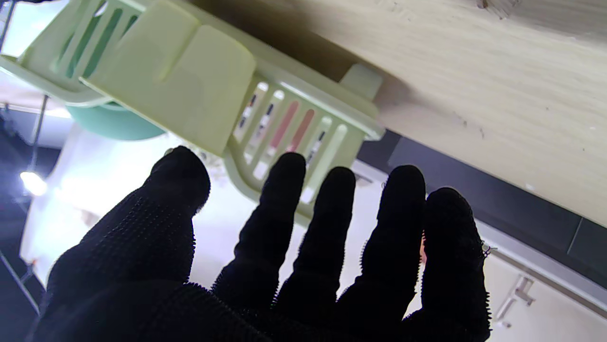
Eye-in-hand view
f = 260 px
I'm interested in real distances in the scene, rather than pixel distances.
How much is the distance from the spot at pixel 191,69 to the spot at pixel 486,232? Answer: roughly 61.5 cm
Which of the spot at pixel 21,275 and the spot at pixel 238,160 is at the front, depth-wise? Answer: the spot at pixel 238,160
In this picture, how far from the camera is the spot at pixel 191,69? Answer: roughly 23.1 cm
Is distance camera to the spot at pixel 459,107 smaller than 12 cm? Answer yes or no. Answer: no
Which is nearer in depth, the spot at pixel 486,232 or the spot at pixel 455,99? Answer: the spot at pixel 455,99
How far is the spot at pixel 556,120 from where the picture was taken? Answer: roughly 20.0 cm
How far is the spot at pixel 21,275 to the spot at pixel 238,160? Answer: roughly 323.3 cm
